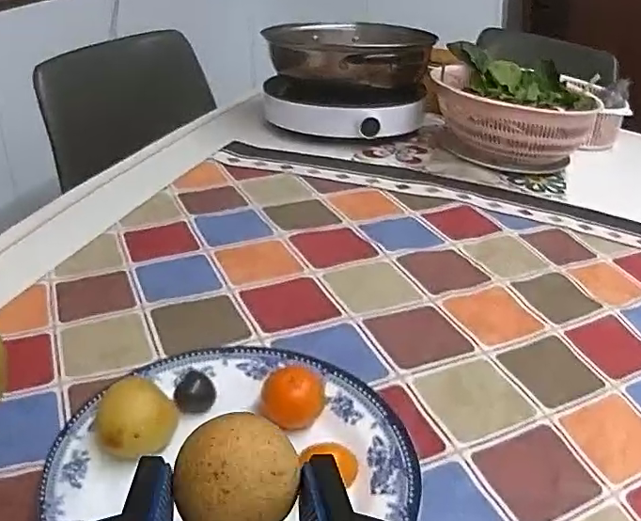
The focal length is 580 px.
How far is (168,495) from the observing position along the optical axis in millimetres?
104

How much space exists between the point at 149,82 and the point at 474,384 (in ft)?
2.684

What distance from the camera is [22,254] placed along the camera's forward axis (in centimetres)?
53.6

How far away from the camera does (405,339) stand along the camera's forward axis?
0.436m

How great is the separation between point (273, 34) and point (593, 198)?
1.673ft

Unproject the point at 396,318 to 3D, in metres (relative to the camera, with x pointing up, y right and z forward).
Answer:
(-0.045, 0.061, 0.459)

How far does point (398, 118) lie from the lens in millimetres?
790

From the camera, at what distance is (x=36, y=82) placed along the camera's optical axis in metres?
0.806

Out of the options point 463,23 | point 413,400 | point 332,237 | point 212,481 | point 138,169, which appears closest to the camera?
point 212,481

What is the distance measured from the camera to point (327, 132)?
0.783 meters

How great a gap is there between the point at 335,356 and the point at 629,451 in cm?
22.3

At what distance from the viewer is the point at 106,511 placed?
0.282 meters

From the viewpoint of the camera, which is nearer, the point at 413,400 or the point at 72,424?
the point at 72,424

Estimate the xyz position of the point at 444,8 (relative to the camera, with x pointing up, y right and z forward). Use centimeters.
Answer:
(82.2, 42.3, 175.0)

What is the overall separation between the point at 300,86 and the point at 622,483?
67.8cm

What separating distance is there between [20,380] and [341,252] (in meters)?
0.307

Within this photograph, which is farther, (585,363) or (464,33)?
(464,33)

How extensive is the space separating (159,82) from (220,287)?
64.4 cm

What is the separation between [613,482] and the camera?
0.316 meters

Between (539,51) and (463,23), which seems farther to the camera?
(463,23)

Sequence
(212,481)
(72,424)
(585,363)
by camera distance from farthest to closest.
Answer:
1. (585,363)
2. (72,424)
3. (212,481)

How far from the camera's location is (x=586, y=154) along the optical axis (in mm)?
854

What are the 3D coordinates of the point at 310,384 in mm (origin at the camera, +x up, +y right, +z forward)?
(-74, -5, 343)
